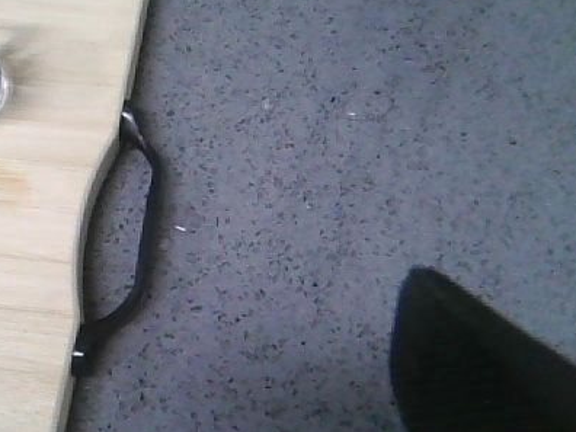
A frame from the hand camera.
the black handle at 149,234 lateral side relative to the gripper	left
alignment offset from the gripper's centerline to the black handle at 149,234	left by 1 cm, then down by 7 cm
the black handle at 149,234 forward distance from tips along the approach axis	15 cm
